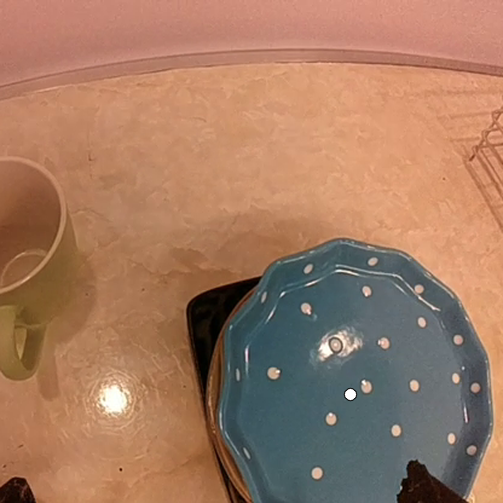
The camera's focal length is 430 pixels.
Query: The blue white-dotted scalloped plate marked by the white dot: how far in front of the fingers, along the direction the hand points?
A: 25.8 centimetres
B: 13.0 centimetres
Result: B
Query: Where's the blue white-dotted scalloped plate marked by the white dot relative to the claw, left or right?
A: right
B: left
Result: A
